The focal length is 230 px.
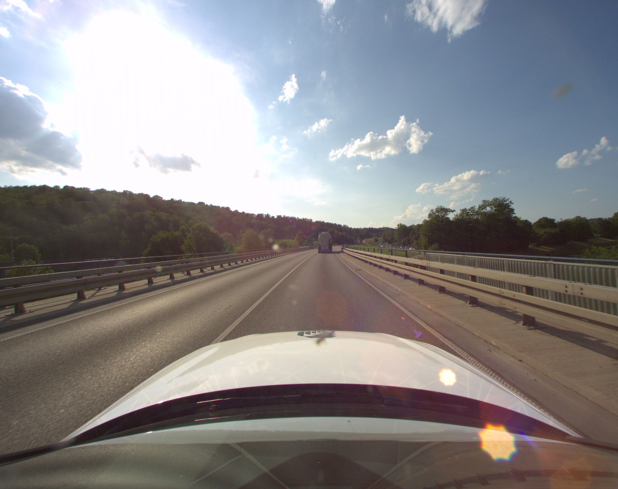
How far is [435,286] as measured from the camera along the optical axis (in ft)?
21.5

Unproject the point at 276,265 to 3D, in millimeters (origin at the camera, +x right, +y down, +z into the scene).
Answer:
(-2436, 1491, 15364)

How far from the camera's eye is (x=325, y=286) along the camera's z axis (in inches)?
308

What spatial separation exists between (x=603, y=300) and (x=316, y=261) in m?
15.4

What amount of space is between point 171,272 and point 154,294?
6.06 metres

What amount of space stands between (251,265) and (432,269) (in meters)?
12.2

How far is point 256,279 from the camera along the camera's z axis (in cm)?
960

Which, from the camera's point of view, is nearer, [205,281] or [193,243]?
[205,281]

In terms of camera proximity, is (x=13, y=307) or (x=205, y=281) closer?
(x=13, y=307)

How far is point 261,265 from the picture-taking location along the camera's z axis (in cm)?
1548

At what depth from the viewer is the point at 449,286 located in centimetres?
636

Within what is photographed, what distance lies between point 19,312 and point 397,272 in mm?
10963

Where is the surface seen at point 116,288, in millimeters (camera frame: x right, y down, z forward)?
(-6469, 1457, 7610)

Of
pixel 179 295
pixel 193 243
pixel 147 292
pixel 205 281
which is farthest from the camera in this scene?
pixel 193 243

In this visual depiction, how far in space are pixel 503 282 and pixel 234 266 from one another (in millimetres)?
14346

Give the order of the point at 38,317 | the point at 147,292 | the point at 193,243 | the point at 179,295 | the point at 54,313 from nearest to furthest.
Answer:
the point at 38,317 < the point at 54,313 < the point at 179,295 < the point at 147,292 < the point at 193,243

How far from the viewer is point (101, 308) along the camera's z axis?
527 cm

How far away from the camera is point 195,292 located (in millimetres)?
7029

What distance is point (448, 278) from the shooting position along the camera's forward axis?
553cm

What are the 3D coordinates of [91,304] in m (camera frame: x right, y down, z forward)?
(-5.56, 1.51, 5.80)

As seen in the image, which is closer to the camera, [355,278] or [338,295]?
[338,295]

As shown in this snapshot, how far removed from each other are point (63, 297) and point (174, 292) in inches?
105

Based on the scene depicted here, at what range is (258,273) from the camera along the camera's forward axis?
38.1ft
